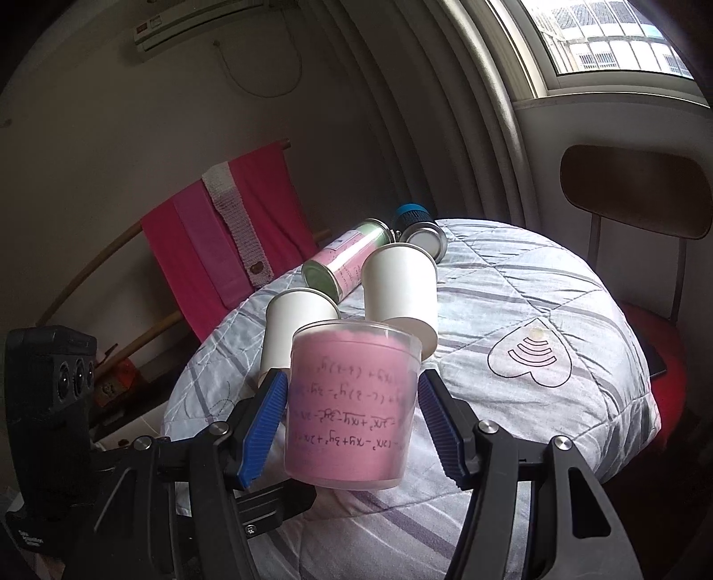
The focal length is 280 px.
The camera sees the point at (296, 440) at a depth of 101 mm.
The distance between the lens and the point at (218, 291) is 1087 mm.
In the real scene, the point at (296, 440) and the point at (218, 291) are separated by 1135 mm, point to point.
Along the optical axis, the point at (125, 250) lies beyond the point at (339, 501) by 982 mm.
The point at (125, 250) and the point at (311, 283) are 1433 mm apart.
